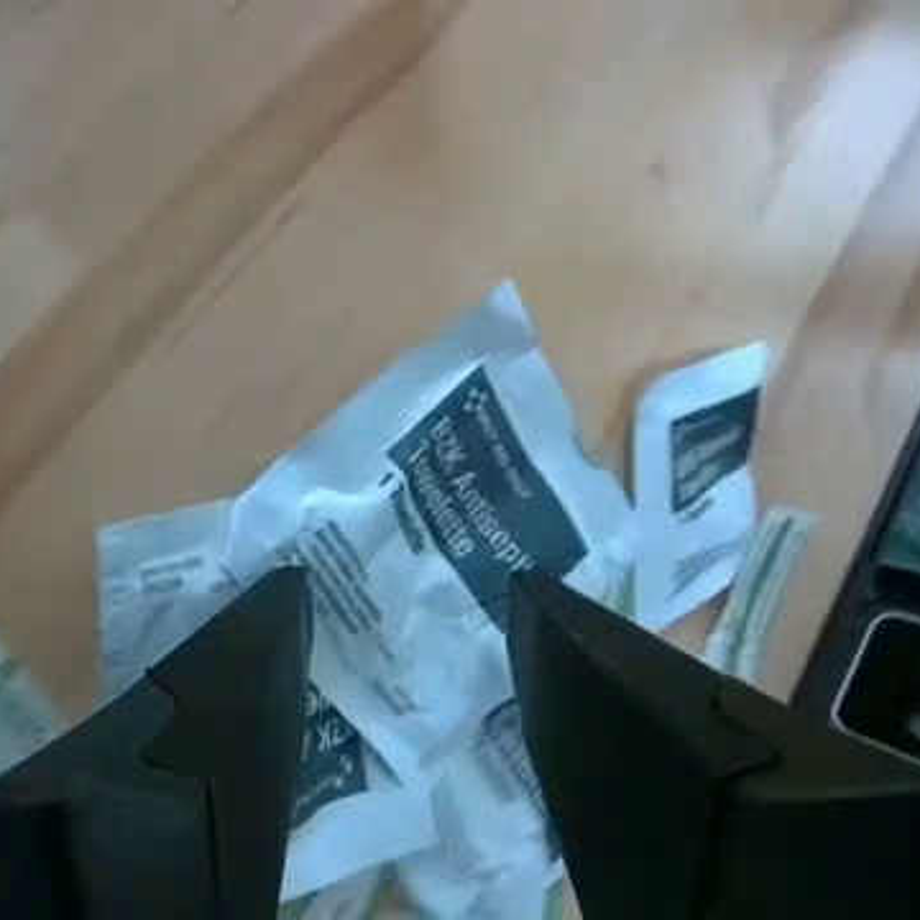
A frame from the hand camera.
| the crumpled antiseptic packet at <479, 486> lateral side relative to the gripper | Right. |
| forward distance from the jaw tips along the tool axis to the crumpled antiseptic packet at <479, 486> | 25mm. |
